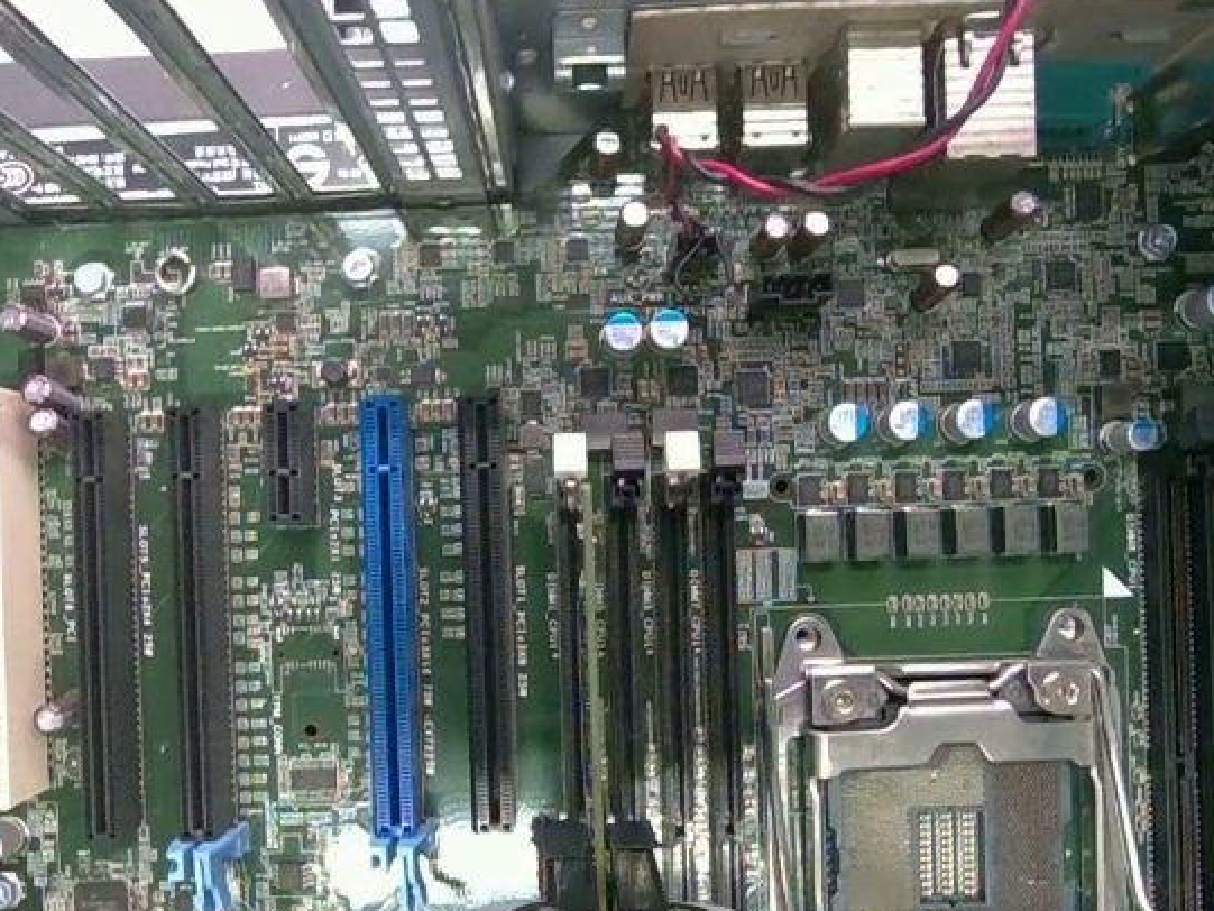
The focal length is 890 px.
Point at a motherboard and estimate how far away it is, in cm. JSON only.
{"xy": [306, 716], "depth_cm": 19.0}
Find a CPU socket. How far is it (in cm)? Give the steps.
Position in the image: (948, 824)
Endpoints: (770, 826), (1131, 820)
Size in pixels = sqrt((1131 - 770)**2 + (826 - 820)**2) = 361 px
Actual size ~ 7.5 cm
Depth = focal length * actual size / size in pixels = 890 * 7.5 / 361 = 18.5 cm
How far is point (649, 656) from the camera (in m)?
0.188
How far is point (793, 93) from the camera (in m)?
0.173
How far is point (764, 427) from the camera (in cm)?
18.9
